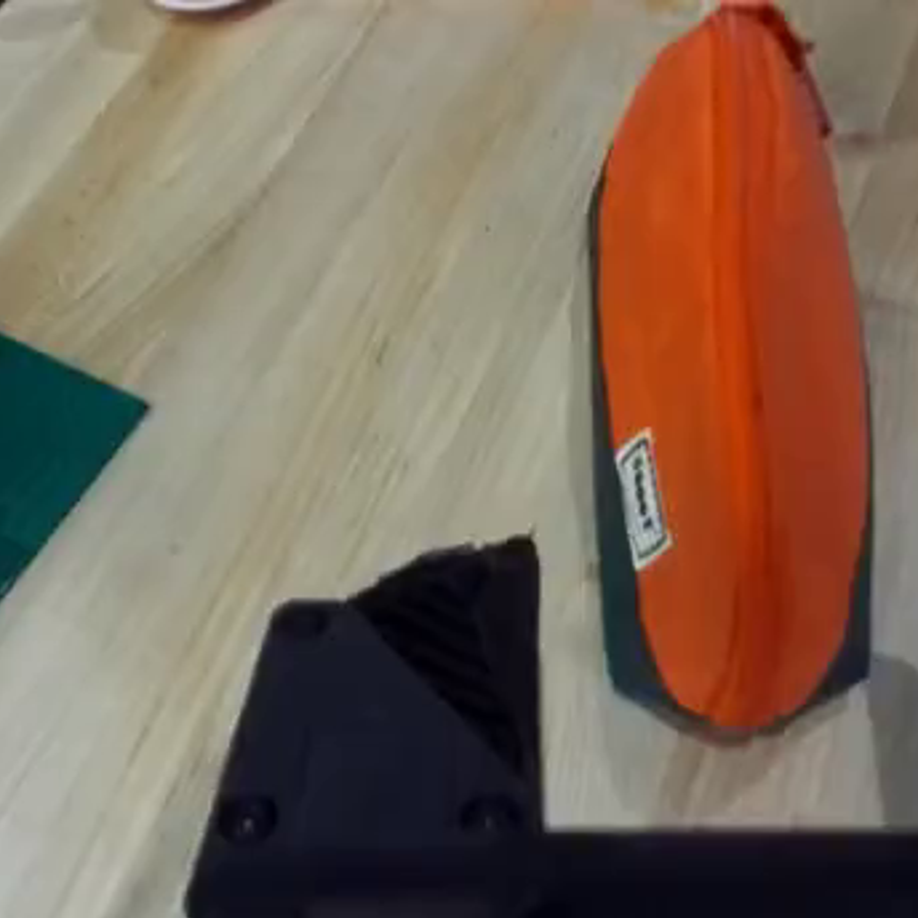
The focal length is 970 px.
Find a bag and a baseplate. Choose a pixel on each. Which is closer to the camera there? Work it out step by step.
Bag: pixel (729, 388), depth ≈ 23.3 cm
Baseplate: pixel (25, 428), depth ≈ 35.3 cm
Compare the depths: 23.3 < 35.3
Closer to the camera: bag
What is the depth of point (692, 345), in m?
0.243
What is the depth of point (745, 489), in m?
0.226
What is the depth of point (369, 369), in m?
0.356
